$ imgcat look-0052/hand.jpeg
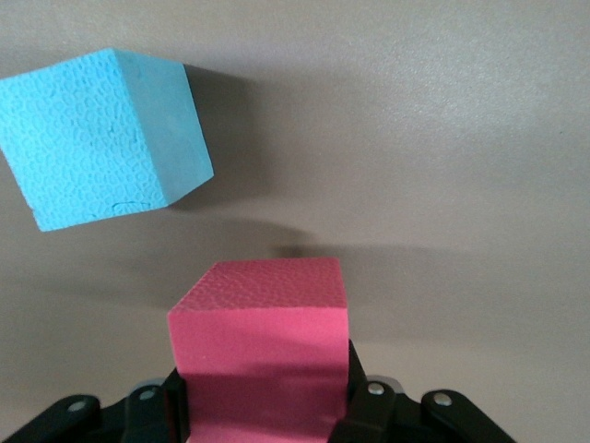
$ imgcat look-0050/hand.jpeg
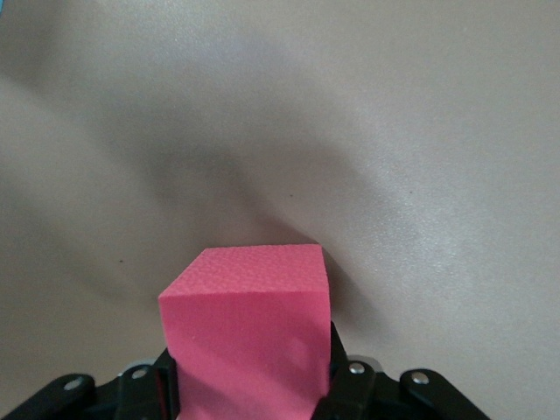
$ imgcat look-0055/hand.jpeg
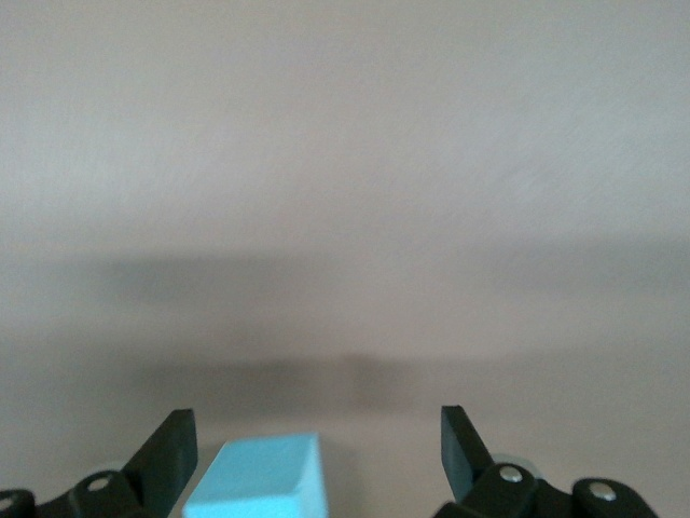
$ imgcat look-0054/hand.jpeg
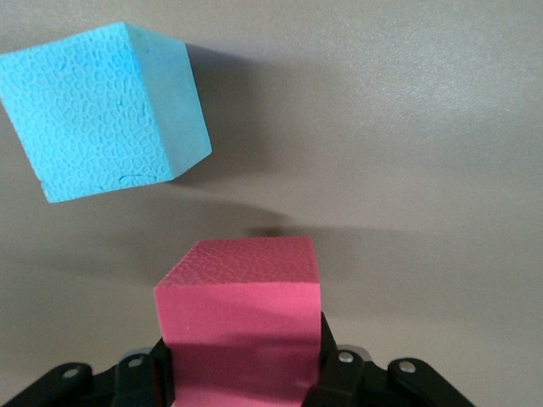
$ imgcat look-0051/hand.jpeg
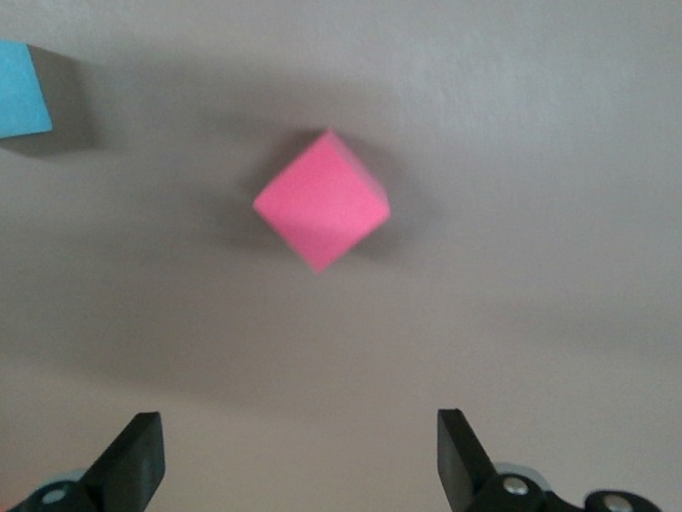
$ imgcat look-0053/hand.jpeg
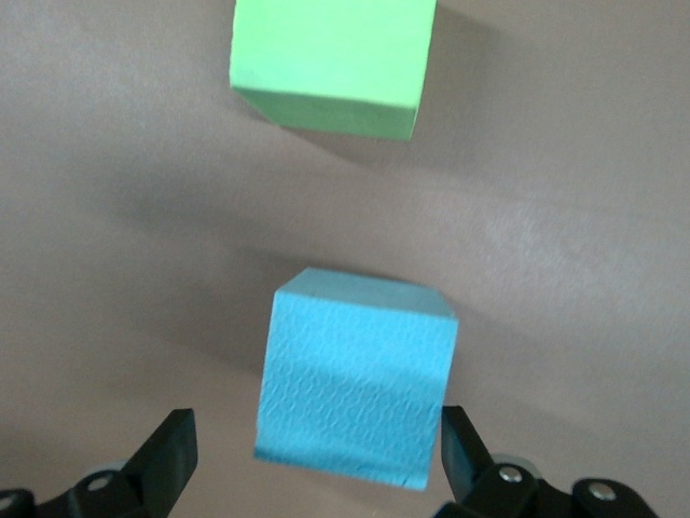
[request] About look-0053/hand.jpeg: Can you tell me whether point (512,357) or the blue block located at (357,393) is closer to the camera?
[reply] The blue block located at (357,393).
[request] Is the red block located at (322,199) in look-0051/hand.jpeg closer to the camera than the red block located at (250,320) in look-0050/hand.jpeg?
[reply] No.
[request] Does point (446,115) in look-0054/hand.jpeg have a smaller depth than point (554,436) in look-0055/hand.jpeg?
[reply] Yes.
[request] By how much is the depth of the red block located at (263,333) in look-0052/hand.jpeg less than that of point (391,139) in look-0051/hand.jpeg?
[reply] 20.8 centimeters.
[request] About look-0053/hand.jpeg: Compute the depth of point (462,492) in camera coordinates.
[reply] 11.8 centimeters.
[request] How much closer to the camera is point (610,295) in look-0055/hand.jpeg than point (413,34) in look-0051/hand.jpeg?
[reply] 5.3 centimeters.
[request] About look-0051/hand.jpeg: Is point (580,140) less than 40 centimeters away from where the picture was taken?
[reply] Yes.
